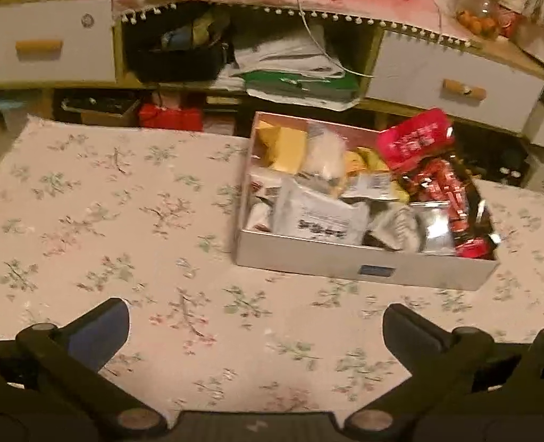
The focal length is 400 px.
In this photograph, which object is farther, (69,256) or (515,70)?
(515,70)

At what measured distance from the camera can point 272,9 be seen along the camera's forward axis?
0.709 meters

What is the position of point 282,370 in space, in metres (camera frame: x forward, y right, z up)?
(0.289, 0.009, -0.114)

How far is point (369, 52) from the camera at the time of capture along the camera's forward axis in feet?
2.572

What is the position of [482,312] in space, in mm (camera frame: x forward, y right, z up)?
(352, 212, -93)

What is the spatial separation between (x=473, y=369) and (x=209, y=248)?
0.304 meters

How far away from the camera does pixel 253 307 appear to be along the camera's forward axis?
0.326 m

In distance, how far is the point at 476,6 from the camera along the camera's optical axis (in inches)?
33.50

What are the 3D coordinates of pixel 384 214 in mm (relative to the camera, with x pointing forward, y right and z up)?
(356, 104, 6)

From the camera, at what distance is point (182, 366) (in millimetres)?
277

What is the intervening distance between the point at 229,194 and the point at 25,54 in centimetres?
69.4

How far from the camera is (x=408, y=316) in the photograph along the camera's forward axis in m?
0.117

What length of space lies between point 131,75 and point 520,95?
3.111ft

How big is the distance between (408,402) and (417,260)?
29.0 centimetres

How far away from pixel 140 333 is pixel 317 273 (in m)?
0.164

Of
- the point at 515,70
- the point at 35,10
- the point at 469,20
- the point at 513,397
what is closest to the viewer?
the point at 513,397

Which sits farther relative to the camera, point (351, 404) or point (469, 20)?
point (469, 20)

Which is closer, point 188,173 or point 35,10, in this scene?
point 188,173

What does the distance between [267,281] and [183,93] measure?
2.112 feet

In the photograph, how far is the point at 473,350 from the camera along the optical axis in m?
0.083

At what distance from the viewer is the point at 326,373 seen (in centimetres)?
29.2

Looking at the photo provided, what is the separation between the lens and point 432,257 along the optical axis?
0.335 metres

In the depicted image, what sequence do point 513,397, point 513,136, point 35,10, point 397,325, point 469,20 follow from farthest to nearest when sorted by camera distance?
point 513,136 → point 469,20 → point 35,10 → point 397,325 → point 513,397
